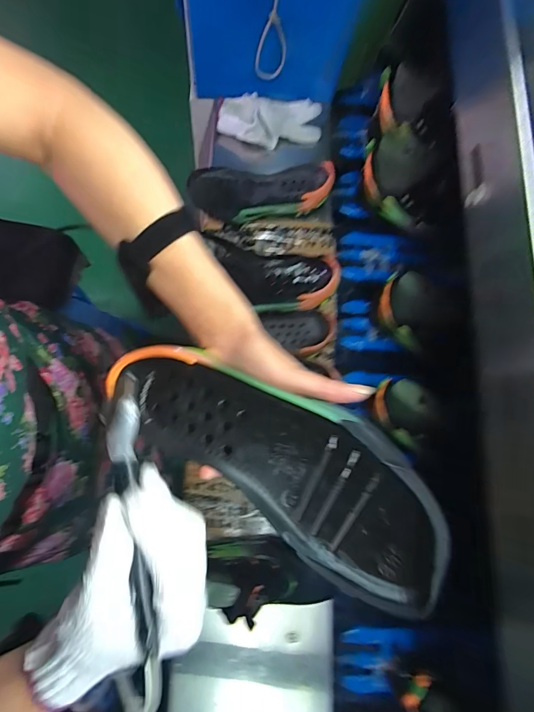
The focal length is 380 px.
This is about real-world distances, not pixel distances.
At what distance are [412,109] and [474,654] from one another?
2.940 feet

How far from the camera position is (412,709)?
0.494 m

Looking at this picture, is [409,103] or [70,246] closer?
[409,103]

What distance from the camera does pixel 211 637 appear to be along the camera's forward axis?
95.0 centimetres

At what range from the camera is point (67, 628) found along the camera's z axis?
0.195 m

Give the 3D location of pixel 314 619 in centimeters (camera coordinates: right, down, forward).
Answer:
(13.7, 77.4, 105.5)

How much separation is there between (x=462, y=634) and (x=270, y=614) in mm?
659

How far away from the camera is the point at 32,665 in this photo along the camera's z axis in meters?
0.214

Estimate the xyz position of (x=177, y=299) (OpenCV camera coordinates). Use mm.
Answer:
(-77, -46, 318)

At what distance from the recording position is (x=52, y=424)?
0.350 m

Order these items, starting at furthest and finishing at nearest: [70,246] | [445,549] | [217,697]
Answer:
[217,697] → [70,246] → [445,549]

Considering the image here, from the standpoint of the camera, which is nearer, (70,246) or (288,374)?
(288,374)

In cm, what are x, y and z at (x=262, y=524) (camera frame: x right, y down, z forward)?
(-0.9, 27.1, 58.1)

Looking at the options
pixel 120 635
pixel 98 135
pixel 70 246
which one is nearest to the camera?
pixel 120 635

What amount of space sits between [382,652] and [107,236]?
699 millimetres

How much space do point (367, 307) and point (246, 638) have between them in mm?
931

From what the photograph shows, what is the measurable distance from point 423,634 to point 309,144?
0.889m

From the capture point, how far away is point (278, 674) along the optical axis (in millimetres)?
975

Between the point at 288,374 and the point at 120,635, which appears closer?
the point at 120,635

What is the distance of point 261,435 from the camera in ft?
0.949

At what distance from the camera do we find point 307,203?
2.401 ft

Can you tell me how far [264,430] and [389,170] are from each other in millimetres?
603

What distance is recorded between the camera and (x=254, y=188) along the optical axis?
2.446 feet
